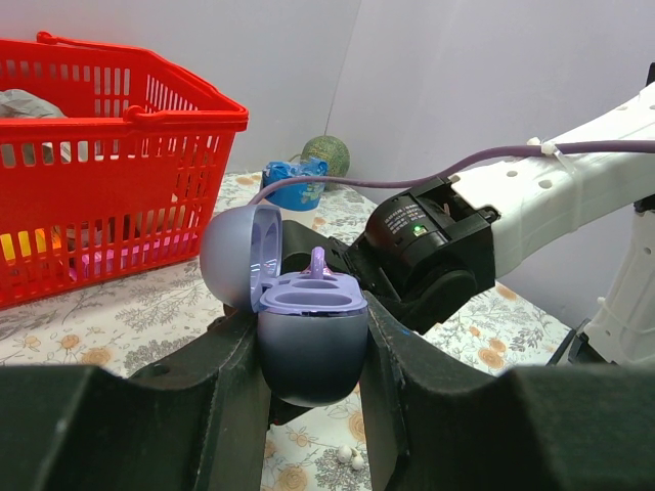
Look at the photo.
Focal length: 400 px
I need to know which is nearer the camera, pixel column 432, row 96 or pixel column 29, row 208. pixel column 29, row 208
What's the camera depth reading for pixel column 338, row 345, in inches? 4 inches
In terms of depth, which comes first from the camera: pixel column 336, row 268 or pixel column 235, row 455? pixel column 235, row 455
What's the range from the camera to pixel column 394, row 26, in inches? 35 inches
Can you estimate how far pixel column 394, row 26 is from pixel column 567, row 373, in inches? 39 inches
Less than 0.85 inches from the camera: is that where pixel column 567, row 373 is? True or false? false
